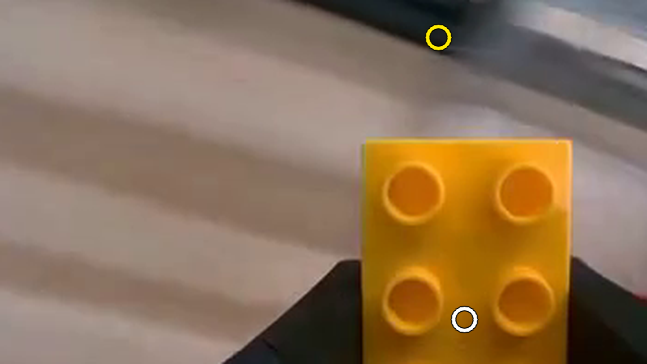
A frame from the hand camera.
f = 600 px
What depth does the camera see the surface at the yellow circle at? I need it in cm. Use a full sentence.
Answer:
The surface at the yellow circle appears at a camera distance of 25.9 centimeters.
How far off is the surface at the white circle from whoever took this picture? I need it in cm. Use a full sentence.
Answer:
From the lens, the surface at the white circle is about 8.5 centimeters away.
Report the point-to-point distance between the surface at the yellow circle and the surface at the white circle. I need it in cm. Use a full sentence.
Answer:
A string stretched from the surface at the yellow circle to the surface at the white circle would measure 19.6 centimeters.
